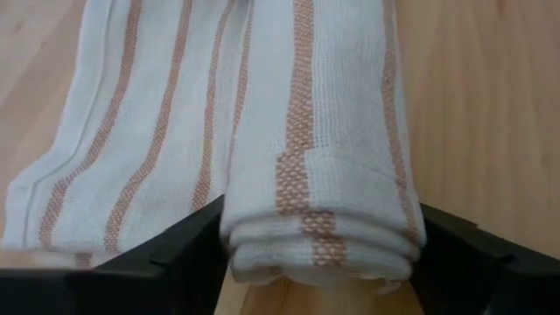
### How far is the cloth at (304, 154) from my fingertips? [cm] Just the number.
4.2

